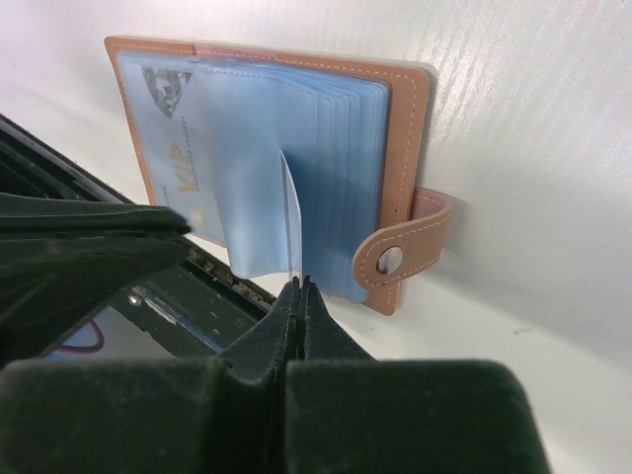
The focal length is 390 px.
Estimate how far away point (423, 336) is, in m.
0.176
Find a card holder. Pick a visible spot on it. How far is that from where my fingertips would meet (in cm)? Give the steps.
Where the fingertips would meet: pixel (302, 290), depth ~ 14.9 cm
Card holder: pixel (297, 163), depth ~ 15.1 cm
Ahead = object depth - fingertip depth = 15.1 - 14.9 = 0.2 cm
Right of the fingertips ~ -0.2 cm
Down from the fingertips ~ -4.9 cm
Distance = sqrt(ahead**2 + right**2 + down**2) = sqrt(0.2**2 + (-0.2)**2 + (-4.9)**2) = 4.9 cm
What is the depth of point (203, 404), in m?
0.034
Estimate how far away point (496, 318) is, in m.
0.149
